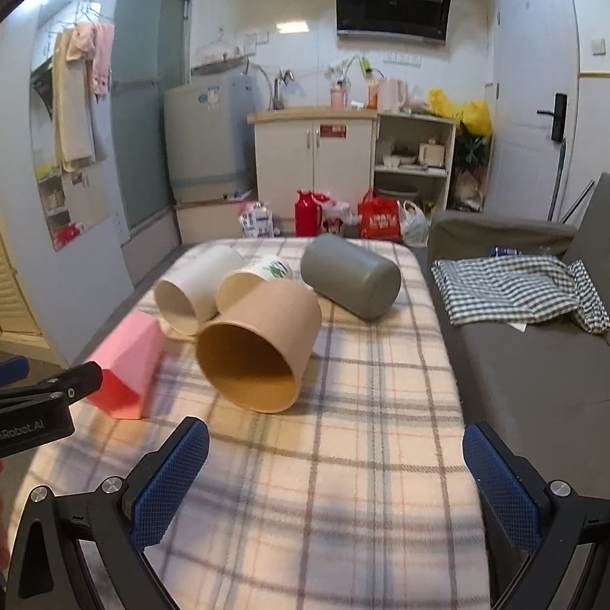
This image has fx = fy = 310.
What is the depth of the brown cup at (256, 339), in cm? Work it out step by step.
Actual span ~ 11.1 cm
Edge pixels: (236, 404), (275, 280)
Apparent span = sqrt((275 - 236)**2 + (404 - 280)**2) = 130 px
Distance = focal length * actual span / apparent span = 310 * 11.1 / 130 = 26.5 cm
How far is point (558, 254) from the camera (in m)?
0.849
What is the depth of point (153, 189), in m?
1.452
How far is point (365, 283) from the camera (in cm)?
30.3
